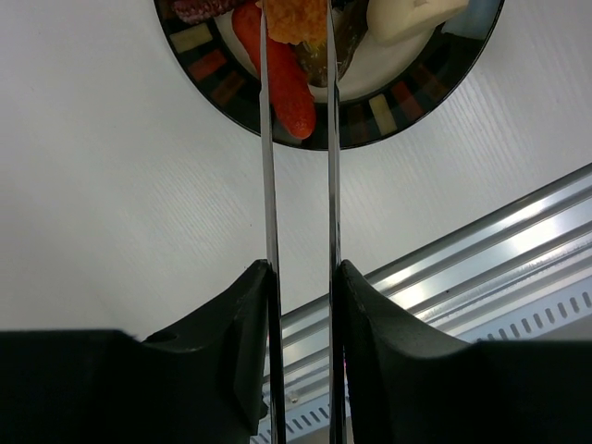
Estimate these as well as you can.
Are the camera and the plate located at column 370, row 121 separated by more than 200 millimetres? Yes.
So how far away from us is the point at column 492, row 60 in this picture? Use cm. Roughly 25.8 centimetres.
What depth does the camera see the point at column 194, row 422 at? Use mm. Roughly 62 millimetres.
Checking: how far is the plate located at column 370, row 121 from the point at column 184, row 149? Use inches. Roughly 5.8 inches.
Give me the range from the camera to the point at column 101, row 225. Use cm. Roughly 31.8 centimetres.
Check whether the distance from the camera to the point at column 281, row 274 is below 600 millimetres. Yes.
